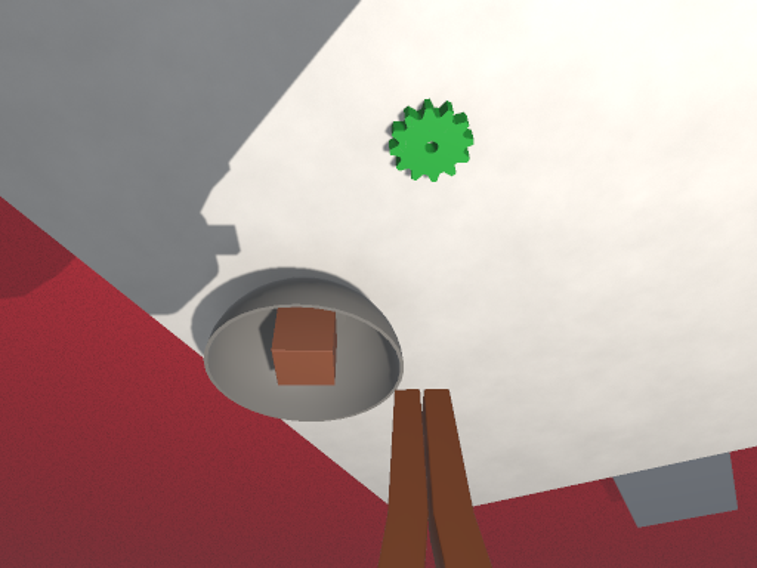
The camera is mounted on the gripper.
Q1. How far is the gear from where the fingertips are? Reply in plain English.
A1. The distance from the fingertips to the gear is 0.258 m.

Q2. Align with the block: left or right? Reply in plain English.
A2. Aligning the TCP with the block requires a shift to the left.

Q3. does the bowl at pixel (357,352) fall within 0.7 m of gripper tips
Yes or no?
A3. Yes

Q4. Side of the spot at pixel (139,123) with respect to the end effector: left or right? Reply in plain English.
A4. Compared with the jaws, the spot at pixel (139,123) is off to the left.

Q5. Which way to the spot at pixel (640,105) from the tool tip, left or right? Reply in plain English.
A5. The spot at pixel (640,105) lies to the gripper's right.

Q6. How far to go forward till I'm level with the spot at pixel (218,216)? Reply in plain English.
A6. The along-axis distance from the fingertips to the spot at pixel (218,216) works out to 0.261 m.

